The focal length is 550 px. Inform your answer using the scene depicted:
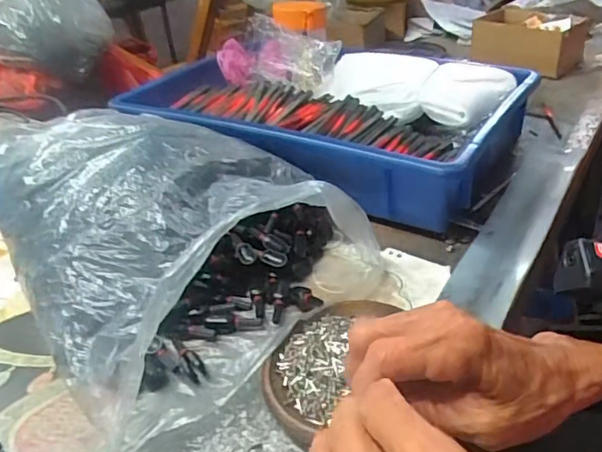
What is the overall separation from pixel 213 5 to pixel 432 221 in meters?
0.89

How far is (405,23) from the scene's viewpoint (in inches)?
39.73

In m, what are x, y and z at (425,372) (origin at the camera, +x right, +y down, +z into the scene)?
(0.058, 0.067, 0.254)

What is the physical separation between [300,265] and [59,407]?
0.19 meters

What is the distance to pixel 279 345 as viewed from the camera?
37.5 cm

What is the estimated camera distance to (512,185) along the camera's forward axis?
0.53m

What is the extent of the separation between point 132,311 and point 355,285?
169 millimetres

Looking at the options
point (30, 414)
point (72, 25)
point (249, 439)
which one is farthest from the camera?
point (72, 25)

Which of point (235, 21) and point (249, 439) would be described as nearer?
point (249, 439)

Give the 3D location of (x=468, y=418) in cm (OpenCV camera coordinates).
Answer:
(7.8, 8.9, 25.7)

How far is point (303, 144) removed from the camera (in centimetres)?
49.6

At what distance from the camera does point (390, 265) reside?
0.46 metres

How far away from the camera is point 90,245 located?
42.9 cm

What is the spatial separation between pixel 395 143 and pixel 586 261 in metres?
0.30

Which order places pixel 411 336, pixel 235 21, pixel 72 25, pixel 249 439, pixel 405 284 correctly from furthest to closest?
pixel 235 21, pixel 72 25, pixel 405 284, pixel 249 439, pixel 411 336

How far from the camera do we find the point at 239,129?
53.9cm

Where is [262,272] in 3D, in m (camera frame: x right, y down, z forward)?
(-0.030, 0.037, 0.450)

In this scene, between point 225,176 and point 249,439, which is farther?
point 225,176

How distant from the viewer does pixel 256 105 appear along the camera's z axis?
604 millimetres

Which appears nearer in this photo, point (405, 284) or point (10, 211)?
point (405, 284)

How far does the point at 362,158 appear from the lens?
1.542 ft

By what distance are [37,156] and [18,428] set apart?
24.3 centimetres

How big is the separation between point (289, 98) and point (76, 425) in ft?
1.25
